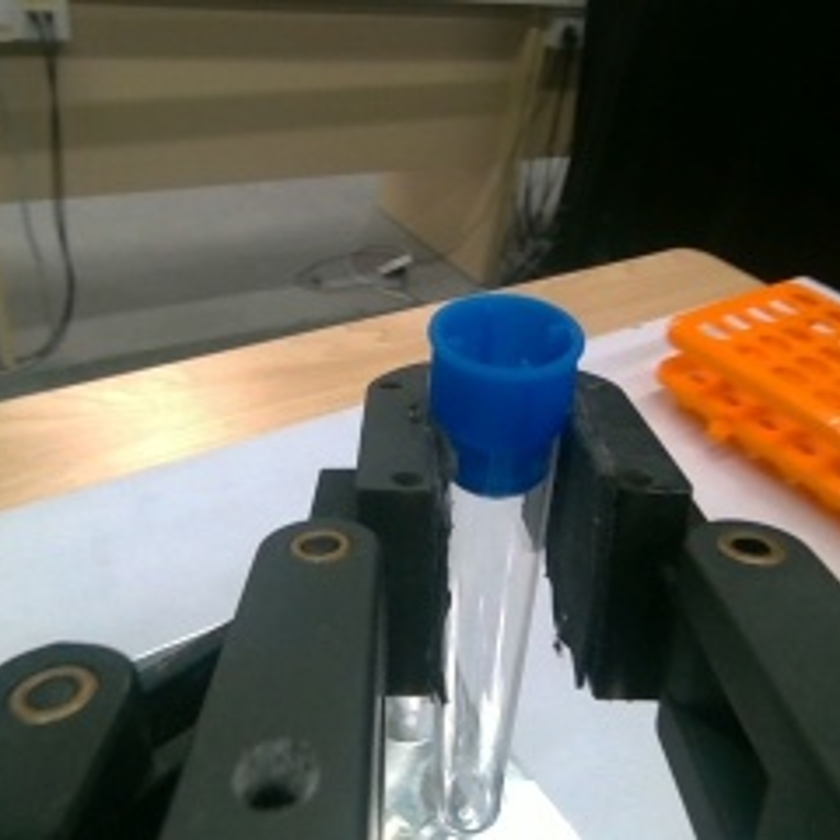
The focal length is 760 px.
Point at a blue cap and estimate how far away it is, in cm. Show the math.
Location: (505, 337)
Edges: (507, 295), (507, 495)
Size in the image = 495 - 295 = 200 px
Actual size ≈ 2.6 cm
Distance = focal length * actual size / size in the image = 760 * 2.6 / 200 = 9.9 cm
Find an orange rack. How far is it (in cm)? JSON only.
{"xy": [778, 372], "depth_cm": 37.2}
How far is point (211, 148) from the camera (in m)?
1.463
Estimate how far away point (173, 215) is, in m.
2.150
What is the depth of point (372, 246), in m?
2.131
